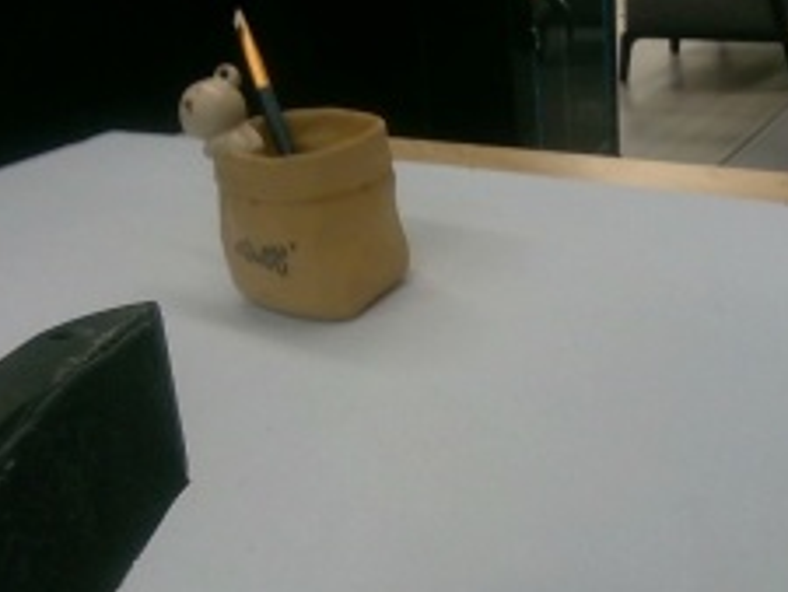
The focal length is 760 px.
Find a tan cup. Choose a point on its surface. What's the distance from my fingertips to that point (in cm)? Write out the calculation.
Where the fingertips would meet: at (563, 391), depth: about 11.2 cm
Tan cup: at (309, 222), depth: about 31.6 cm
Ahead = object depth - fingertip depth = 31.6 - 11.2 = 20.4 cm
Right of the fingertips: about -8.9 cm
Down from the fingertips: about -5.8 cm
Distance = sqrt(ahead^2 + right^2 + down^2) = sqrt(20.4^2 + (-8.9)^2 + (-5.8)^2) = 23.0 cm
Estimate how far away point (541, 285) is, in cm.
35.3
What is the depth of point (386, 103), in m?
1.55
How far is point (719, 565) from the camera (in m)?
0.20
